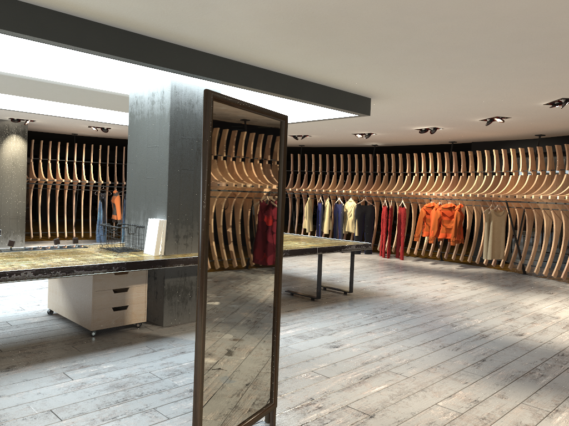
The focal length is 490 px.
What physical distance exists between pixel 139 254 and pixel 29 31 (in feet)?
7.49

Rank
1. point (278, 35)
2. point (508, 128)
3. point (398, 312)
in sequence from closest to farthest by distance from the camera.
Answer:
point (278, 35)
point (398, 312)
point (508, 128)

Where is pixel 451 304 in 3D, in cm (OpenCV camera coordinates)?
(227, 136, 669)

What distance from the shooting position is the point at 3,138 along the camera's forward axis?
10578 millimetres

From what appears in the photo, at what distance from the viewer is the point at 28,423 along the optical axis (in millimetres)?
2918

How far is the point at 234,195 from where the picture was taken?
2.54m

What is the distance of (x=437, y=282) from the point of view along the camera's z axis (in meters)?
8.38

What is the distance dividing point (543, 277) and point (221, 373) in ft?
29.1

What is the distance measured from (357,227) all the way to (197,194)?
7229 mm

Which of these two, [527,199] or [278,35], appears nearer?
[278,35]

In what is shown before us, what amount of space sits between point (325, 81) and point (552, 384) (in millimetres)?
3878

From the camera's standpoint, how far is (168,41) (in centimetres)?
452

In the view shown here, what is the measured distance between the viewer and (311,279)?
8.24m

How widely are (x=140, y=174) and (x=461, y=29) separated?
3.52 m

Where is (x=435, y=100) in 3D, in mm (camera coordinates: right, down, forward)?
(2082, -1431, 6774)

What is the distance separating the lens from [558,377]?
4029mm

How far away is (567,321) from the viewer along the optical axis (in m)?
5.96

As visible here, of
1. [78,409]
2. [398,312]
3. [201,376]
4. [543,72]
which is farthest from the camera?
[398,312]

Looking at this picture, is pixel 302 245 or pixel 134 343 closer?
pixel 134 343

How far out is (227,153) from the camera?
8.08 feet

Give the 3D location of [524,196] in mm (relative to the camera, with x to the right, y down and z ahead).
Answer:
(4331, -153, 8899)

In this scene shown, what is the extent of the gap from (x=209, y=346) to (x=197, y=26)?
9.06ft

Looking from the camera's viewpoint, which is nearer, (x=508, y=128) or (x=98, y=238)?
(x=508, y=128)
